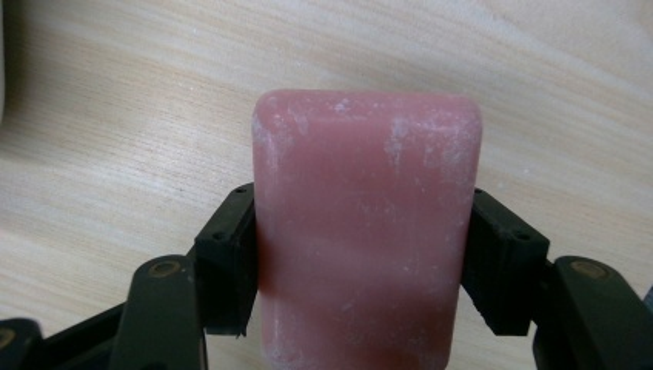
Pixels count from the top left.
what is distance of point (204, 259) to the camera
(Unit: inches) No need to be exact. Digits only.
3

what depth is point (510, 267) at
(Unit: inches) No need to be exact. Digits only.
3

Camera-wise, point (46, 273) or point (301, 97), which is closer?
point (301, 97)

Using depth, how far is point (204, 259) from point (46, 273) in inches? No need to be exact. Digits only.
5

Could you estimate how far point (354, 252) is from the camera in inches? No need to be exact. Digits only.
3

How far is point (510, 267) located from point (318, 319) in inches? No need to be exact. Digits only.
2

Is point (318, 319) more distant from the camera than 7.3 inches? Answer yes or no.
No.

